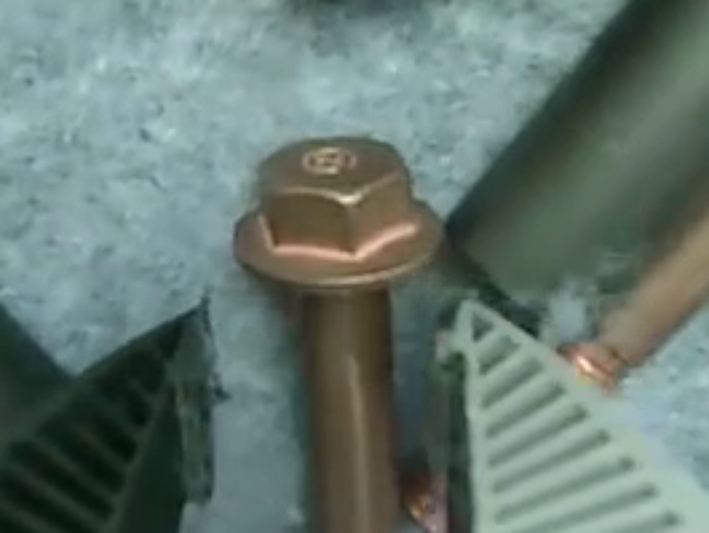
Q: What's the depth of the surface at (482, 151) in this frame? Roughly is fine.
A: Roughly 13 cm
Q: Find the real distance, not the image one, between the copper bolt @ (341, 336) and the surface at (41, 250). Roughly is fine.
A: Roughly 3 cm
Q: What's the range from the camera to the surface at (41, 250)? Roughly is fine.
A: Roughly 13 cm
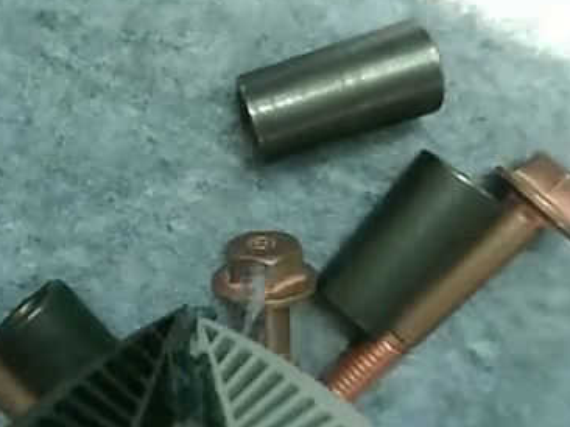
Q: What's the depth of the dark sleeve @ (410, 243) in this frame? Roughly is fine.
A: Roughly 14 cm
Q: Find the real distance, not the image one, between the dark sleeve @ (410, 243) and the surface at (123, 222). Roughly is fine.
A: Roughly 6 cm
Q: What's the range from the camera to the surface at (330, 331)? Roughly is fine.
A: Roughly 16 cm
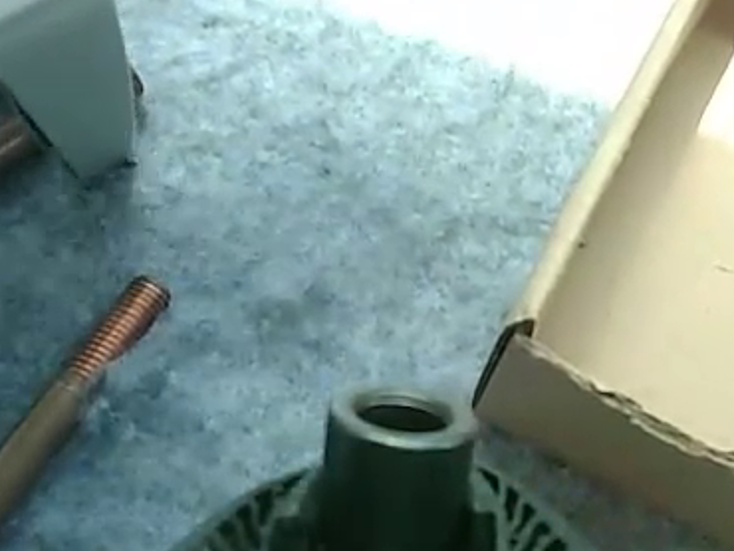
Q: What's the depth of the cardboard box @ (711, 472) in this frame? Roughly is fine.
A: Roughly 15 cm
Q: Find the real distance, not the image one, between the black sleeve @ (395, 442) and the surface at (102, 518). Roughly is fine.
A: Roughly 10 cm
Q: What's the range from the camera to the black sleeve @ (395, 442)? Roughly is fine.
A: Roughly 10 cm
